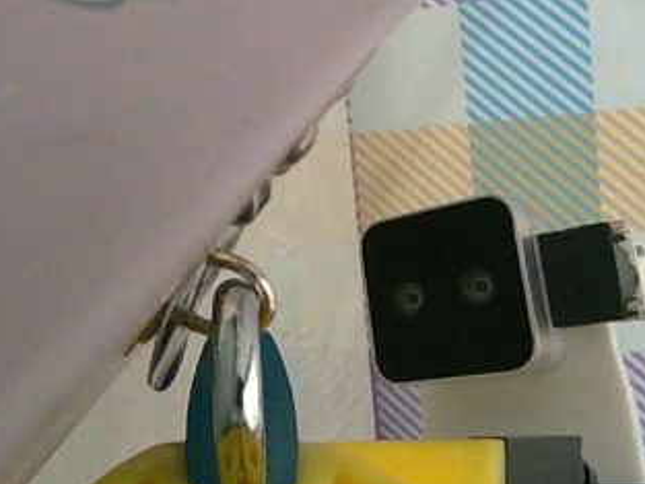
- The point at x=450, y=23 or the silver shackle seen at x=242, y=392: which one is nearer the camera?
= silver shackle seen at x=242, y=392
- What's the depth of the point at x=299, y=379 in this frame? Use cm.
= 45.9
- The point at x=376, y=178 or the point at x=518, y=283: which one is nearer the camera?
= point at x=518, y=283
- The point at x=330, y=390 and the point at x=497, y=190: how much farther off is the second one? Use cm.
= 11.4
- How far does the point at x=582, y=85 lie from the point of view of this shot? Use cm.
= 59.4
